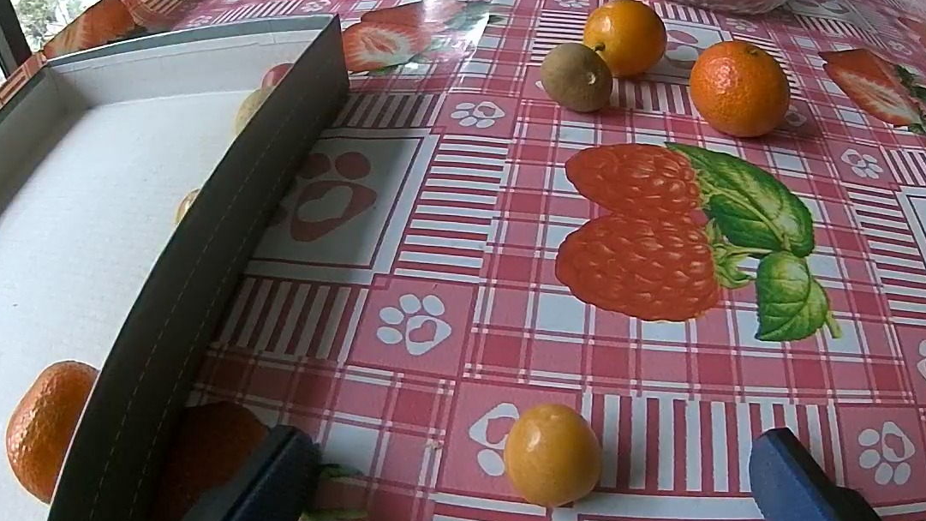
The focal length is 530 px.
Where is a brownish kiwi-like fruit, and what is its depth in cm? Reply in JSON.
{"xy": [576, 75], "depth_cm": 17.8}
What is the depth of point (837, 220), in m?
0.161
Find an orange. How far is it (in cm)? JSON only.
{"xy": [738, 87], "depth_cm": 16.7}
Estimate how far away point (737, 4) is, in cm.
25.2
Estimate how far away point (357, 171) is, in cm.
17.2
